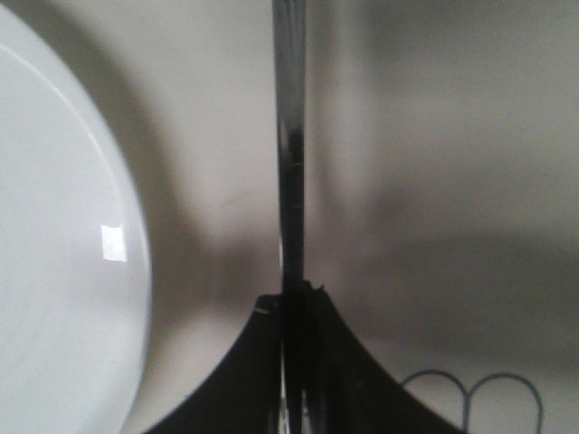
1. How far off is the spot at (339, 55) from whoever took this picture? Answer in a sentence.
Along the camera's viewing axis, the spot at (339, 55) is 13.3cm out.
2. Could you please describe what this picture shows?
A blurry close-up shows a dark, slender object running down the middle over a pale surface, with part of a round white dish at the left and dark curved lines near the bottom right.
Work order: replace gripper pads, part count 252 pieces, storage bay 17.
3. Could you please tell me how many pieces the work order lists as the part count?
The work order lists a part count of 252 pieces.
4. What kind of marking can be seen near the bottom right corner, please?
Dark curved lines
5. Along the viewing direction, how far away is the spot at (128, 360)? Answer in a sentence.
The distance between the camera and the spot at (128, 360) comes out to 14.6cm.
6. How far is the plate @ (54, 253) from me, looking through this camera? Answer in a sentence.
The distance from the camera to the plate @ (54, 253) is 14.6cm.
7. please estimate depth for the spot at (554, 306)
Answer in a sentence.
From the viewpoint of this photo, the spot at (554, 306) is 13.7cm away.
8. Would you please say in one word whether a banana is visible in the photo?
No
